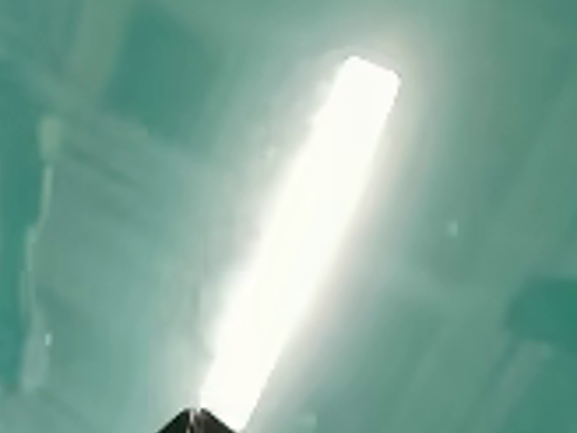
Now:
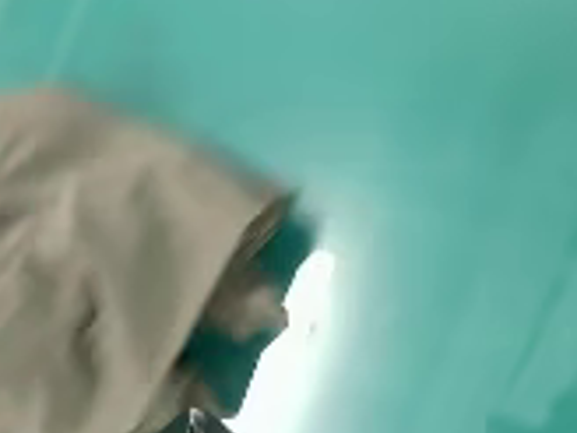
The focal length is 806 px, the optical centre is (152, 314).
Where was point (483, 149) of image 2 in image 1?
out of view
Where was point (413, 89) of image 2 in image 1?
out of view
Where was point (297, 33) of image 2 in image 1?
out of view
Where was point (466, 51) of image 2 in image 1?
out of view
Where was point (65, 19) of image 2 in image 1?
out of view
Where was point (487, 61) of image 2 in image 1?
out of view
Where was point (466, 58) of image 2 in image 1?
out of view
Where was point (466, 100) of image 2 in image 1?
out of view
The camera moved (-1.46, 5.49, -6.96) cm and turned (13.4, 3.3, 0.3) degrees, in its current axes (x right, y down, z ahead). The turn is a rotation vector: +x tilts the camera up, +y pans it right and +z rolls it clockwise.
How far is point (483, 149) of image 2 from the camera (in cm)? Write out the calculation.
Match in image 1: out of view, so can't triangulate
Estimated depth ≈ 46.1 cm
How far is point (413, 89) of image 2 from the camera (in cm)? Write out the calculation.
Match in image 1: out of view, so can't triangulate
Estimated depth ≈ 48.0 cm
